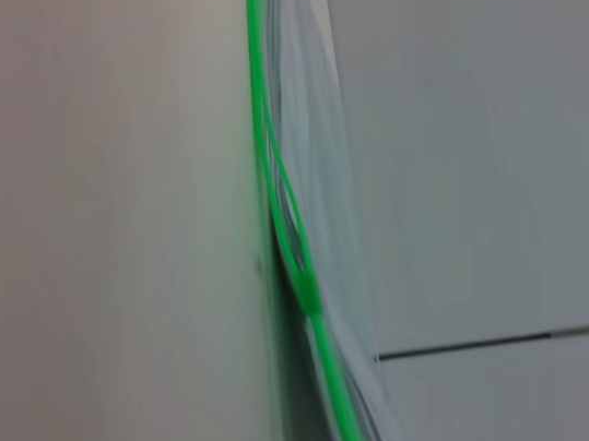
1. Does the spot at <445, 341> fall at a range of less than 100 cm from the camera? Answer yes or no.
yes
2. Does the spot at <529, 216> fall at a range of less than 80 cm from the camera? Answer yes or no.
yes
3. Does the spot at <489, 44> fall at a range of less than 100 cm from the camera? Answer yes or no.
yes
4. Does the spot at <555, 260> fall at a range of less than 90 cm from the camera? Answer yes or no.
yes
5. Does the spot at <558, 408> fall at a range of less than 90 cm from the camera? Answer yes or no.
yes
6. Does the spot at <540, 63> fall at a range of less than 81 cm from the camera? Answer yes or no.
yes
